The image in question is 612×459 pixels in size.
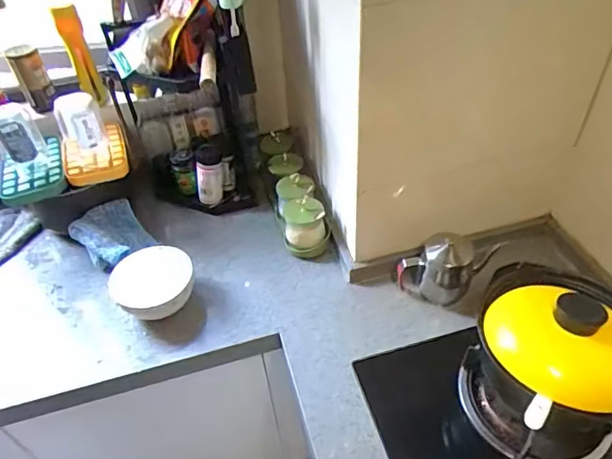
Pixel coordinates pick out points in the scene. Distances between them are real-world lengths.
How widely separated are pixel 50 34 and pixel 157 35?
353mm

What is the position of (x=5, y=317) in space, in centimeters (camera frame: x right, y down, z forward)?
(-58.6, 17.2, 93.5)

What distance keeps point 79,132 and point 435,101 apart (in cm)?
67.3

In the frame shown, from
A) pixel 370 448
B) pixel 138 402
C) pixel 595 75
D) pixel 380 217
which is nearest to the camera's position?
pixel 370 448

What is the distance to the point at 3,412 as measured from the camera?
2.574 ft

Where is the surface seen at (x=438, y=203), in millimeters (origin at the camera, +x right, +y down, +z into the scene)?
(264, -52, 954)

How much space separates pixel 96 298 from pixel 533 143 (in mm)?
879

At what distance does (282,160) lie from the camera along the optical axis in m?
1.061

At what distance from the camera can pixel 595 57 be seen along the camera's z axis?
77.1 cm

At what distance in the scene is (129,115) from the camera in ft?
3.506

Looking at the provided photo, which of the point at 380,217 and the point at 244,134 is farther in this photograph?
the point at 244,134

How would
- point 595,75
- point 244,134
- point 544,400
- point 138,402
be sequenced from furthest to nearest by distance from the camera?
point 244,134
point 138,402
point 595,75
point 544,400

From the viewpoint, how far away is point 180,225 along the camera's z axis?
107.8cm

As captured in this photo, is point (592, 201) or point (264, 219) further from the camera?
point (264, 219)

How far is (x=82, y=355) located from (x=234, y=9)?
65.7cm

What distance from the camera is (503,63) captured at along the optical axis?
2.610 feet

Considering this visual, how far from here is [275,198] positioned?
3.415ft

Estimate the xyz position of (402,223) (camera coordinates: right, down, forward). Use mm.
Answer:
(197, -11, 981)

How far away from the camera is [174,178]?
1.103m

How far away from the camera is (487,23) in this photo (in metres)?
0.755

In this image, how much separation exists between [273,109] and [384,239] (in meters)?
0.690

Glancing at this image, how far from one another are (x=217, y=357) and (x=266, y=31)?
2.807 feet

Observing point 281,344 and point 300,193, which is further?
point 300,193
